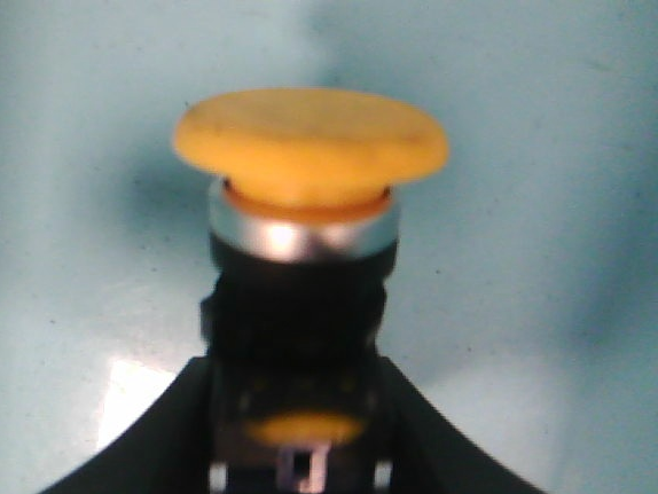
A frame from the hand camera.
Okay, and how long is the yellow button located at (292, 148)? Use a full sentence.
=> The object referred to as the yellow button located at (292, 148) is roughly 4 cm long.
